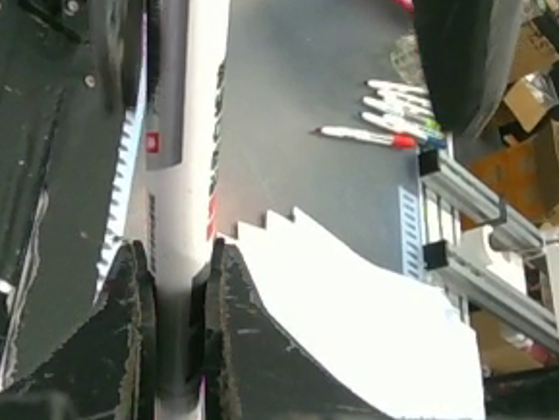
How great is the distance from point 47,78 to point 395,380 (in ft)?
1.304

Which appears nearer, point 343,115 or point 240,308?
point 240,308

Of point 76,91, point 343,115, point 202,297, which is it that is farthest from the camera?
point 343,115

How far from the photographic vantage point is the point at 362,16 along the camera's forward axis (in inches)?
34.15

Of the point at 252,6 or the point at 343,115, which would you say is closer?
the point at 252,6

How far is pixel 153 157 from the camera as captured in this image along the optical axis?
107 millimetres

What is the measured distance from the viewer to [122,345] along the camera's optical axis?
0.094 m

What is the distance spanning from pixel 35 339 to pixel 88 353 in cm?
35.7

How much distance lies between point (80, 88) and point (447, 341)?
18.03 inches

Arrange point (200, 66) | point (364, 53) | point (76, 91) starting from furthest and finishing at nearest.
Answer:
point (364, 53), point (76, 91), point (200, 66)

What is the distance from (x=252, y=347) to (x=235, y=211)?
0.502 metres

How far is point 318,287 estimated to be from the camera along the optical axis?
2.101 ft

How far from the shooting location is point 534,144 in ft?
8.452

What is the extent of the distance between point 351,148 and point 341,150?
0.056 feet

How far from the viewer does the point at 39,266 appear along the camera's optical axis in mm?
439

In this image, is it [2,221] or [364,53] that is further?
[364,53]

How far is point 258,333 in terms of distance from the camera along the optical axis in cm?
9.8

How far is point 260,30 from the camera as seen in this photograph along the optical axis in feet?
2.290

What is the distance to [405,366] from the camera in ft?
2.317

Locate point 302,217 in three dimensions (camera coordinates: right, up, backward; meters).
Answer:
(0.018, -0.006, -0.658)

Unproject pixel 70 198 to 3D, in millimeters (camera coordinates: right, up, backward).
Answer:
(-132, 7, -470)

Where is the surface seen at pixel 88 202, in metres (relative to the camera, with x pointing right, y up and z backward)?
(-0.124, 0.005, -0.481)

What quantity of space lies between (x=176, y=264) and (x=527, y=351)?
1024 mm
